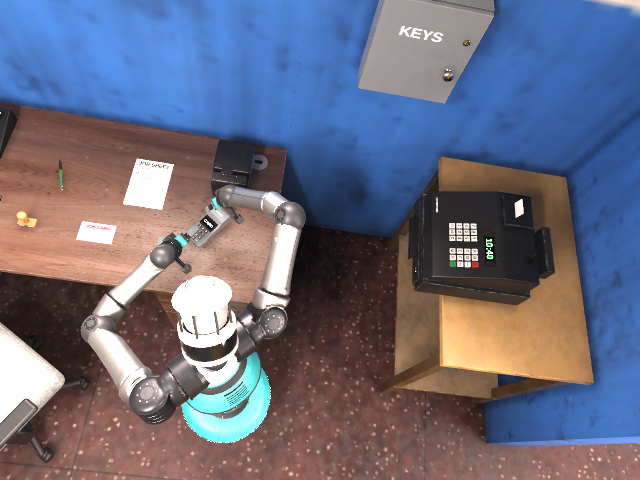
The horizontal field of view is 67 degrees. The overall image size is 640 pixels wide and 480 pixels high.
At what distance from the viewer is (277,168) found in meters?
2.036

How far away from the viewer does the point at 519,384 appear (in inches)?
81.37

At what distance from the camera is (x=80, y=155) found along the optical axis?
193.1 cm

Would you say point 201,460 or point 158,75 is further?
point 201,460

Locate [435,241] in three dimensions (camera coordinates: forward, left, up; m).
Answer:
(1.677, -0.400, -0.005)

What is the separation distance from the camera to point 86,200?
6.095ft

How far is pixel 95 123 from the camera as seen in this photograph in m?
1.999

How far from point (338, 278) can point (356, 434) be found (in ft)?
2.620

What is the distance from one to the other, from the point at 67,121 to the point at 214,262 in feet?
2.847

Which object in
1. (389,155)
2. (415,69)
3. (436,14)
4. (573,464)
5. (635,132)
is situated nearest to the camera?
(436,14)

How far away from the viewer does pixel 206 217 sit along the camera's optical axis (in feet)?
6.092

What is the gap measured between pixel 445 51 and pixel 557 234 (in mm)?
929

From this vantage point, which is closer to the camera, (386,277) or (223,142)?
(223,142)

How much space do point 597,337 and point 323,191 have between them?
4.331 feet

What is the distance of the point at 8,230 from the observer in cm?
176.8

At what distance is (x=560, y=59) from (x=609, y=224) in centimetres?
63.3

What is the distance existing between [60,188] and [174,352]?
955mm

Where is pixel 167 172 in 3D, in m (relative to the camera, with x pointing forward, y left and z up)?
(1.955, 0.616, 0.272)

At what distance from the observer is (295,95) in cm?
178.7

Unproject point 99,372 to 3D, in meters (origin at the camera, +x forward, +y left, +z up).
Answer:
(2.295, 1.045, -0.628)

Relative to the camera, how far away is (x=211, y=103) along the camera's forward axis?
1875 millimetres

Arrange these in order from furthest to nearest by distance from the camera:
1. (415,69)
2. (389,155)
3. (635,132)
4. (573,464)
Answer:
(573,464), (389,155), (635,132), (415,69)

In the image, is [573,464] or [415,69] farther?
[573,464]
